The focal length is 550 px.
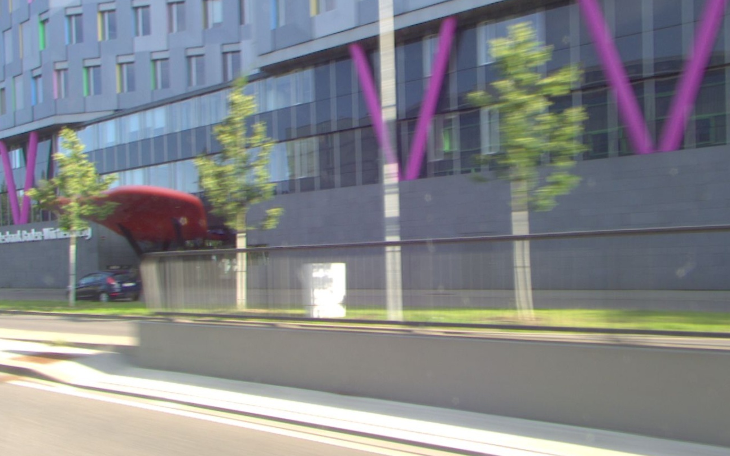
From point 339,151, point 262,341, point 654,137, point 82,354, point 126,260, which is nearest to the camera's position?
point 262,341

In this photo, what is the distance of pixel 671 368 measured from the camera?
4.52 m

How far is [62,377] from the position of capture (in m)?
7.78

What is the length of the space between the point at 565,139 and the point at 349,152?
56.5 feet

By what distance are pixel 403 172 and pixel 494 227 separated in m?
5.78

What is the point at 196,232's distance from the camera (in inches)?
1355

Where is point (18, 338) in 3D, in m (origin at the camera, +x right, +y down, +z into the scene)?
(-6.80, 2.10, 11.04)

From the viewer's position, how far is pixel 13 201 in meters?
46.0

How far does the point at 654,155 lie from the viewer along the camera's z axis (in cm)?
2024

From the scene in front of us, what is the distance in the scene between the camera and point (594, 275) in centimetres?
2119

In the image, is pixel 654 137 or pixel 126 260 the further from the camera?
pixel 126 260

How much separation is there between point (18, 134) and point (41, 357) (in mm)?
43567

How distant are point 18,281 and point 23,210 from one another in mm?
5540

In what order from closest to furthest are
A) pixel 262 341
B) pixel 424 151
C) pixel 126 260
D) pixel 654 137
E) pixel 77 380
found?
pixel 262 341 < pixel 77 380 < pixel 654 137 < pixel 424 151 < pixel 126 260

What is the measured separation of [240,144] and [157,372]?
11.4m

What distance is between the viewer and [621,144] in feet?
72.1

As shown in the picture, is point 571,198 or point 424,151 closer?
point 571,198

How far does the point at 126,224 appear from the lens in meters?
36.1

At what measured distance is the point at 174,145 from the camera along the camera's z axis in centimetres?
3627

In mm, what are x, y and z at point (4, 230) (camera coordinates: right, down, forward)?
(-29518, 284, 46563)

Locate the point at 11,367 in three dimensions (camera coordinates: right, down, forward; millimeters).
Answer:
(-5356, 2048, 8489)

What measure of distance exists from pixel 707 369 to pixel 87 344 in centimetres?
940

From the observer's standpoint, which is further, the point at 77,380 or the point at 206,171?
the point at 206,171
